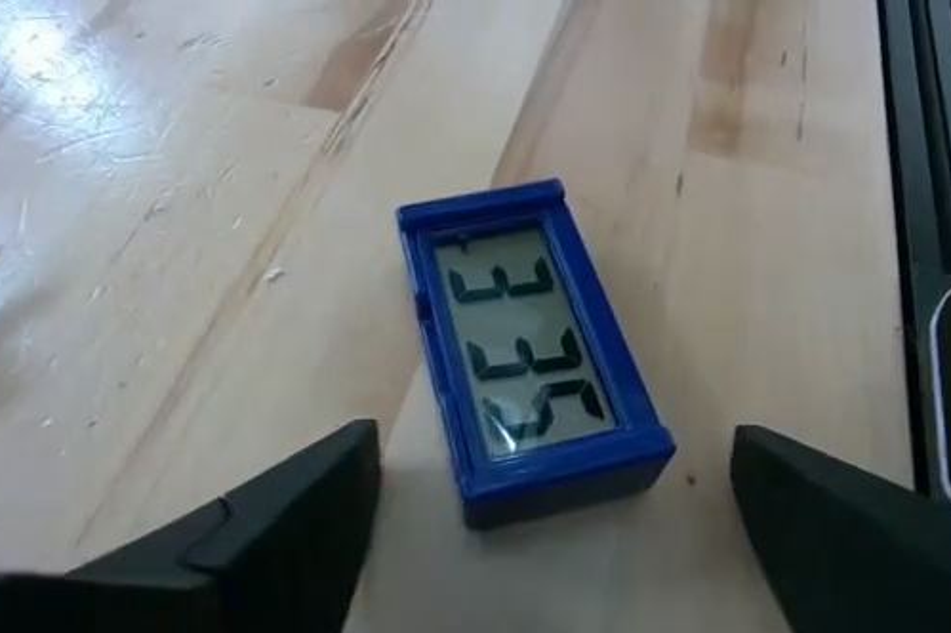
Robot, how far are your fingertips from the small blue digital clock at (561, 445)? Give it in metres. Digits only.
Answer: 0.017
